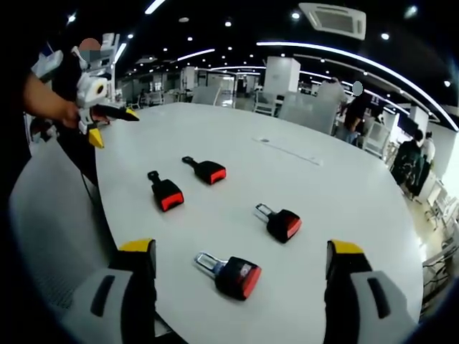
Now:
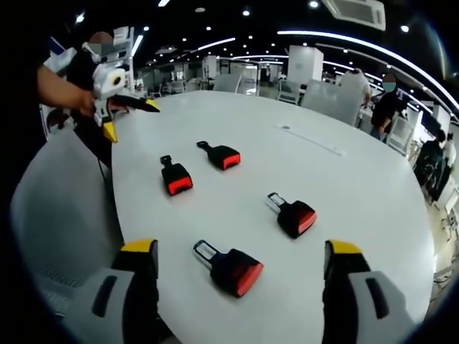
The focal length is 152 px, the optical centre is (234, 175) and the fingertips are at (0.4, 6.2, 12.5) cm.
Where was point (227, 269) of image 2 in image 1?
[231, 276]
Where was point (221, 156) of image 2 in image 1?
[208, 171]
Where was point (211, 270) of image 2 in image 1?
[214, 279]
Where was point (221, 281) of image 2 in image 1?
[226, 287]
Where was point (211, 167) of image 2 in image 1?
[198, 181]
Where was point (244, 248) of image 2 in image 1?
[240, 255]
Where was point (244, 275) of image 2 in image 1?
[246, 279]
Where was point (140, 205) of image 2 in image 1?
[134, 221]
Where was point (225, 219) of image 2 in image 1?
[219, 231]
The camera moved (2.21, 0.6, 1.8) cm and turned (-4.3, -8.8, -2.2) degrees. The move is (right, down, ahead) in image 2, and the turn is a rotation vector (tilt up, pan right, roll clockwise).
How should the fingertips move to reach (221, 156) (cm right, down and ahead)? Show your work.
In image 1: (208, 171)
Lens distortion: small
Corrected for the turn = (208, 171) rotated by (4.3, 8.8, 2.2) degrees = (232, 159)
Parallax in x = 232 - 221 = 11 px
Pixels from centre = 232 - 234 = -2 px
Depth = (focal length * move right - pixels from centre * move ahead) / parallax = (152 * 2.21 - (-2) * 1.8) / 11 = (335.92 - (-3.6)) / 11 = 339.52 / 11 = 30.9 cm
Right of the camera ≈ -2.8 cm
Down from the camera ≈ -3.9 cm
From the fingertips = (right, down, depth) - fingertips = (-2.8, -3.9, 30.9) - (0.4, 6.2, 12.5) = (-3.2, -10.1, 18.4) cm
Between the fingers? no
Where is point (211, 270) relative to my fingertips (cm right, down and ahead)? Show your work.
In image 1: (214, 279)
Lens distortion: noticeable, but triangulation still works here
Corrected for the turn = (214, 279) rotated by (4.3, 8.8, 2.2) degrees = (234, 262)
Parallax in x = 234 - 211 = 23 px
Pixels from centre = 234 - 234 = 0 px
Depth = (focal length * move right - pixels from centre * move ahead) / parallax = (152 * 2.21 - 0 * 1.8) / 23 = (335.92 - 0) / 23 = 335.92 / 23 = 14.6 cm
Right of the camera ≈ -2.7 cm
Down from the camera ≈ 10.8 cm
From the fingertips = (right, down, depth) - fingertips = (-2.7, 10.8, 14.6) - (0.4, 6.2, 12.5) = (-3.1, 4.6, 2.1) cm
Between the fingers? no
